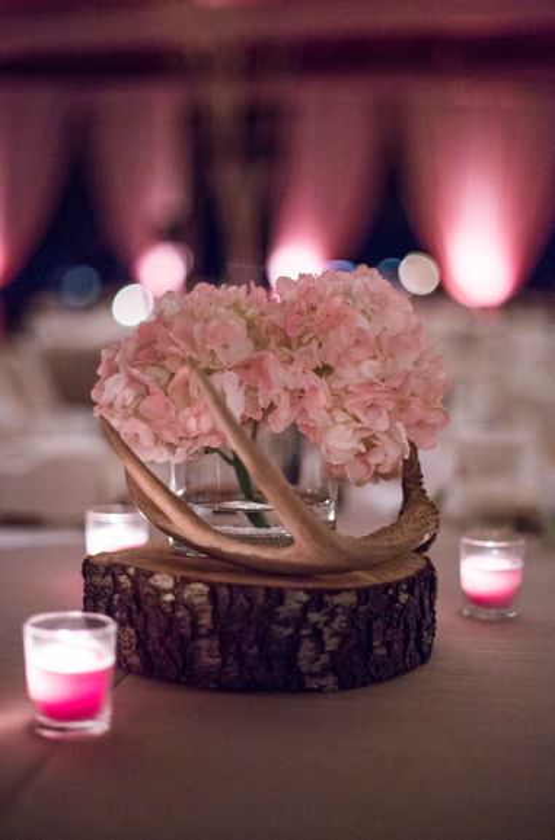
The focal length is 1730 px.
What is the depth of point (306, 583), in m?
1.205
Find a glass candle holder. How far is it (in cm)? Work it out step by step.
Pixel: (70, 671)
Opposite edges: (69, 612), (72, 735)
Span in pixels = sqrt((72 - 69)**2 + (735 - 612)**2) = 123 px
True span ~ 7.9 cm
Distance from the camera = focal length * true span / span in pixels = 1730 * 7.9 / 123 = 111.1 cm
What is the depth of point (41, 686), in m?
1.098
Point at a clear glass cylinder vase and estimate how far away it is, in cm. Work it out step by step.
Pixel: (245, 498)
Opposite edges: (176, 494), (334, 481)
Span in pixels = sqrt((334 - 176)**2 + (494 - 481)**2) = 159 px
True span ~ 11.8 cm
Distance from the camera = focal length * true span / span in pixels = 1730 * 11.8 / 159 = 128.4 cm
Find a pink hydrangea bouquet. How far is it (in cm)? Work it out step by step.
Pixel: (281, 373)
Opposite edges: (98, 370), (442, 373)
Span in pixels = sqrt((442 - 98)**2 + (373 - 370)**2) = 344 px
True span ~ 24.1 cm
Distance from the camera = focal length * true span / span in pixels = 1730 * 24.1 / 344 = 121.2 cm
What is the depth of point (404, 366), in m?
1.209
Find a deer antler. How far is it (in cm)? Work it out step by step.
Pixel: (284, 502)
Opposite edges: (127, 476), (427, 543)
Span in pixels = sqrt((427 - 127)**2 + (543 - 476)**2) = 307 px
True span ~ 21.4 cm
Distance from the camera = focal length * true span / span in pixels = 1730 * 21.4 / 307 = 120.6 cm
